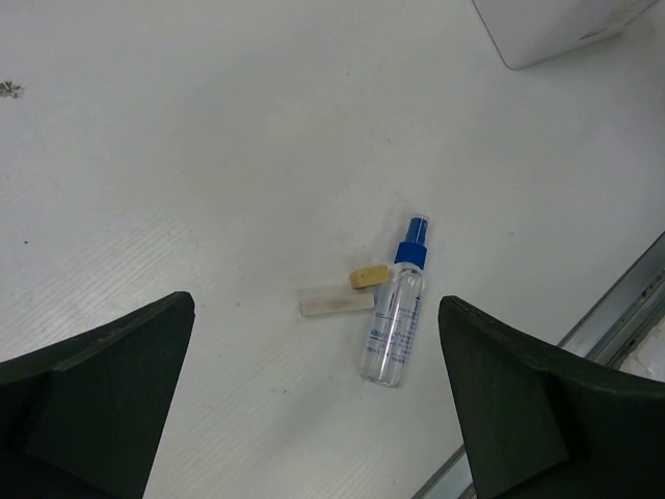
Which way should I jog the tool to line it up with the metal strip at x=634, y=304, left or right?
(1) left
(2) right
(2)
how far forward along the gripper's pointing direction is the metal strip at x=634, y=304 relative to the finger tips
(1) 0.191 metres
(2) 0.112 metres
(2)
